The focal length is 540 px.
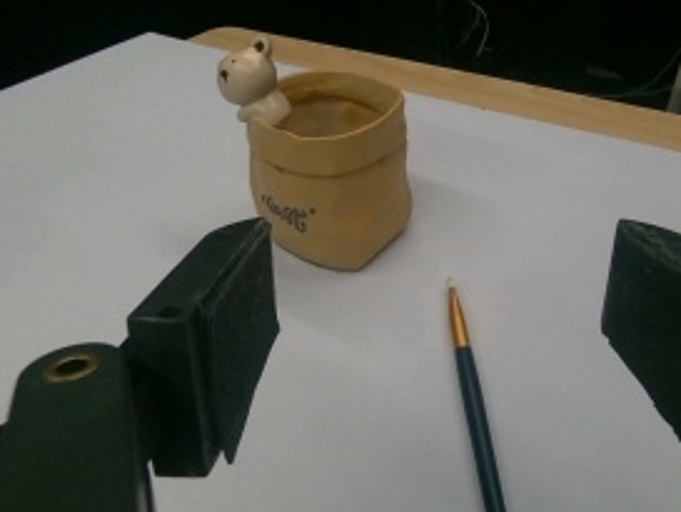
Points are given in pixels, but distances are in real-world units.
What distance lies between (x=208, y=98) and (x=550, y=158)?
0.928ft

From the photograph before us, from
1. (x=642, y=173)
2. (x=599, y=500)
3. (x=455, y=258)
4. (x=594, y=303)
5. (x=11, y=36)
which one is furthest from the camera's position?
(x=11, y=36)

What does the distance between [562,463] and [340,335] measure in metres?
0.11

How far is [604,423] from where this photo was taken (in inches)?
7.71

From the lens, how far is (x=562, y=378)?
21.3 cm

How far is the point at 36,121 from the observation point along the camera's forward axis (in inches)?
18.27

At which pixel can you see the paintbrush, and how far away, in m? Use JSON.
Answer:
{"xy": [475, 415], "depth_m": 0.202}

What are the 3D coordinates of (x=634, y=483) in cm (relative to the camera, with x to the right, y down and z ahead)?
(10.1, 7.8, 17.8)

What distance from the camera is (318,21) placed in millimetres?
1449

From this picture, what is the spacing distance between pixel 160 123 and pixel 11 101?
0.17 metres

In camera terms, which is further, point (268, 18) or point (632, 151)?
point (268, 18)

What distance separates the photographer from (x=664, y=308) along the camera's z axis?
8.0cm

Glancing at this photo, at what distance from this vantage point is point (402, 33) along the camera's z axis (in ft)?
5.16

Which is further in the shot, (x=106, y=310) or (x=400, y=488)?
(x=106, y=310)

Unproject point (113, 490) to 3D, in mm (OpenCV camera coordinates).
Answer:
(-20, 21, 51)

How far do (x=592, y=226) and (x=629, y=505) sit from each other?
0.15 m

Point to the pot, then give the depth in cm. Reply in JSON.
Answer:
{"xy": [333, 186], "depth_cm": 24.3}

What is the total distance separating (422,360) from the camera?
0.23 meters

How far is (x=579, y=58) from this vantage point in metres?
1.56
